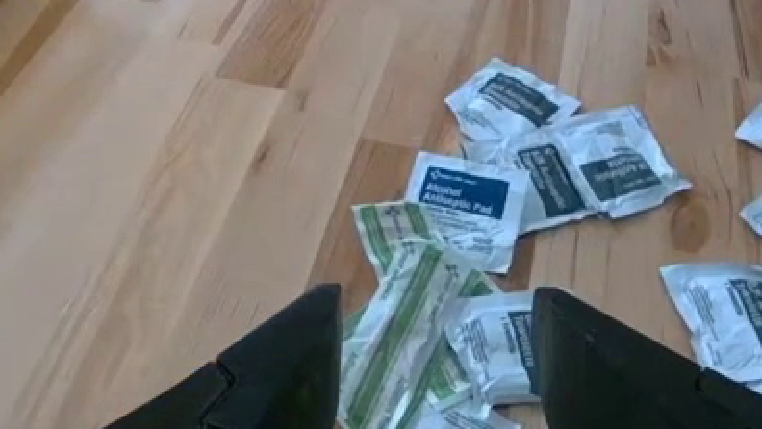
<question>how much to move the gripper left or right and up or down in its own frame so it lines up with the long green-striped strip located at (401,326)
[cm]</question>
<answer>Left by 0.4 cm, then down by 6.4 cm</answer>
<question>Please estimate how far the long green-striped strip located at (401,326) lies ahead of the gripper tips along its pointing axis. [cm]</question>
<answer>Around 11.4 cm</answer>
